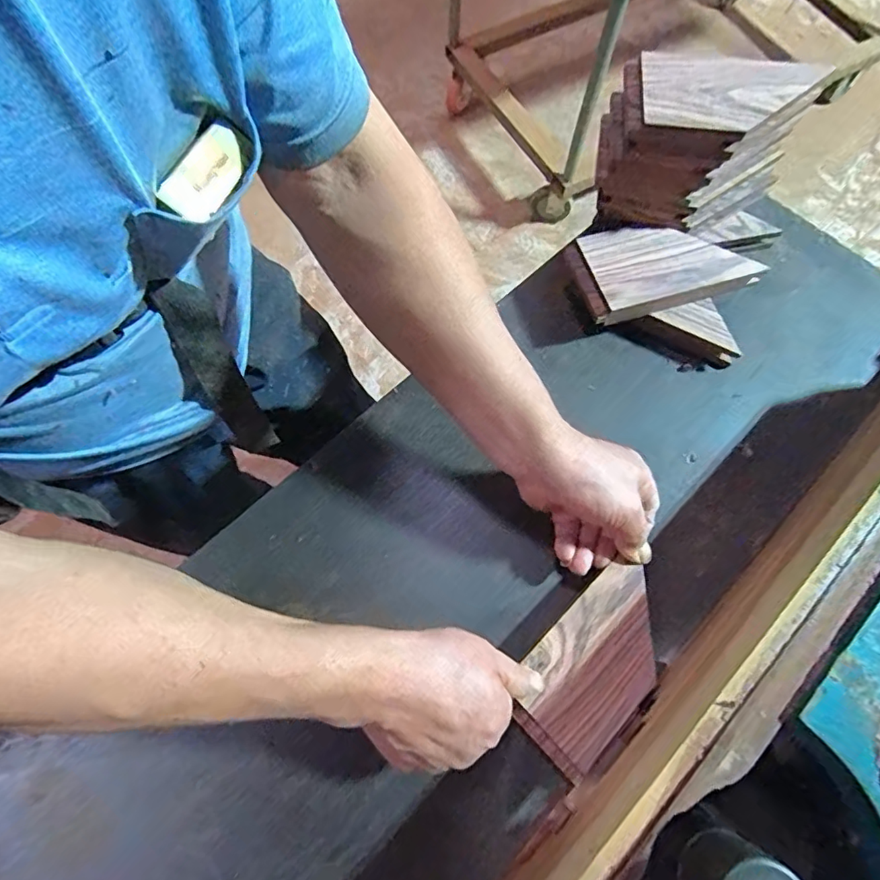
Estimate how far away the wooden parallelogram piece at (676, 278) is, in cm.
47.5
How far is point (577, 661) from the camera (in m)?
0.374
